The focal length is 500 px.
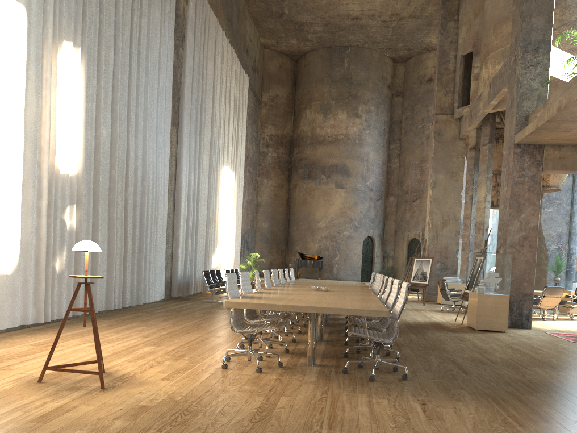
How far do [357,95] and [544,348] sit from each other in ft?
62.1

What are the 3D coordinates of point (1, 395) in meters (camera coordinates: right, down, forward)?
(-2.30, 1.42, 3.85)

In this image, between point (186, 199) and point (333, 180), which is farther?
point (333, 180)

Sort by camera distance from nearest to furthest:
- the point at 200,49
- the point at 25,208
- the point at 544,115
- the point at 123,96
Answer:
the point at 25,208 → the point at 544,115 → the point at 123,96 → the point at 200,49

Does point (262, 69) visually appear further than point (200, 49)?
Yes

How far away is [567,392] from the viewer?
15.8 feet

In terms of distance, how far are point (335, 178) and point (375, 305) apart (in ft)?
64.6

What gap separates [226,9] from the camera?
18.5 m

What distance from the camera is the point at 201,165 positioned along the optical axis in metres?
15.4

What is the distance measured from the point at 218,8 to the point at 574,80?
12.2 metres

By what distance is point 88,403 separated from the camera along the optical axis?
373cm

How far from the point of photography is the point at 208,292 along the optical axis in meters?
16.4

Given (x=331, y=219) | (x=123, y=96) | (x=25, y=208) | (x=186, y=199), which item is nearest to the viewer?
(x=25, y=208)

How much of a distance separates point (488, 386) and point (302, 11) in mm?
19958

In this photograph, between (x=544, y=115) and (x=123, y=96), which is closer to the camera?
(x=544, y=115)

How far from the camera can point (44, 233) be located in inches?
292

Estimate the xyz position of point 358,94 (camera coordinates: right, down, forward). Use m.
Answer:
(3.37, -5.78, 24.98)

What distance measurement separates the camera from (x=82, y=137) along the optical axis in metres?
8.57

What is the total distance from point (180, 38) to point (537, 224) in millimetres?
9946

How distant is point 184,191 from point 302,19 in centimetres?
1228

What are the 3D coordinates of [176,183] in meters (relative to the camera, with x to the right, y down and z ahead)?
(-3.00, -0.85, 13.57)

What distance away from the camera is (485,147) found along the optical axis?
55.0 feet

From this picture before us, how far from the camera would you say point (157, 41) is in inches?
465
